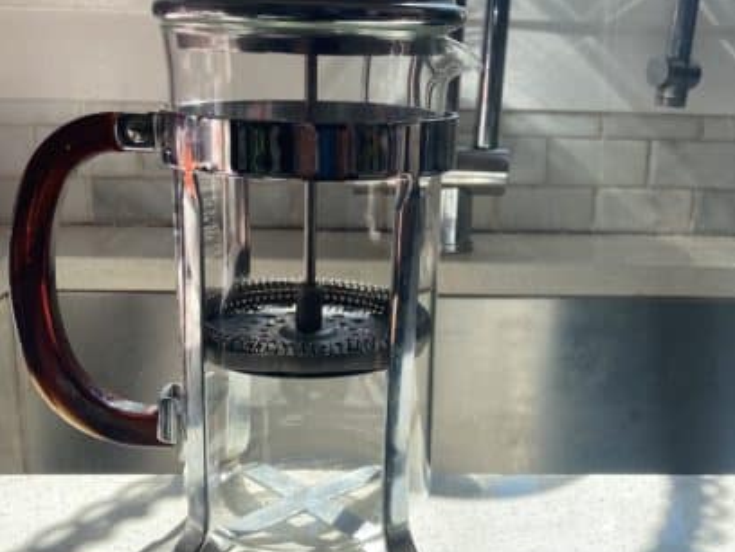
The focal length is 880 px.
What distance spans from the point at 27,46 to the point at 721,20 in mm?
777

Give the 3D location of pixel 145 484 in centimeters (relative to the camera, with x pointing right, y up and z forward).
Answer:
(-11, -11, 46)

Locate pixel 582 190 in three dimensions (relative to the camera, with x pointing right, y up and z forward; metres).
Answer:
(0.26, 0.10, 1.05)

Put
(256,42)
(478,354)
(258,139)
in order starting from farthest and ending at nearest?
1. (478,354)
2. (256,42)
3. (258,139)

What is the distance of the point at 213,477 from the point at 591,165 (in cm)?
74

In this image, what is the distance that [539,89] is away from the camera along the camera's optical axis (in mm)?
1006

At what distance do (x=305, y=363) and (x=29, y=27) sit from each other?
0.75 metres

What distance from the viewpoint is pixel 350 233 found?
833 mm

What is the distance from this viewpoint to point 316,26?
327mm

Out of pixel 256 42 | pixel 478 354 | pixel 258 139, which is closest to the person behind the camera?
pixel 258 139

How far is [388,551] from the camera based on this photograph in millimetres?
374

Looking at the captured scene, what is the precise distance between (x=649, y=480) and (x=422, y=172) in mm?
226

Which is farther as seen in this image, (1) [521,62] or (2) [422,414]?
(1) [521,62]

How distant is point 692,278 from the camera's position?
921 millimetres

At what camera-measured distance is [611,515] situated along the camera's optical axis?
426mm

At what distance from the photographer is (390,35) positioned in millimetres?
363

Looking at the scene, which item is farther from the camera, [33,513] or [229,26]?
[33,513]

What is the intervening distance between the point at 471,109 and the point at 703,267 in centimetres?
31

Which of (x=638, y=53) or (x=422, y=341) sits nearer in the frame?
(x=422, y=341)

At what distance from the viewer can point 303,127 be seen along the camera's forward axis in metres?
0.33

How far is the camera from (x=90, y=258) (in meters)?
0.90

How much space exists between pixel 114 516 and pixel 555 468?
0.57 m

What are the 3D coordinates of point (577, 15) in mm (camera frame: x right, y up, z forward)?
(238, 296, 990)
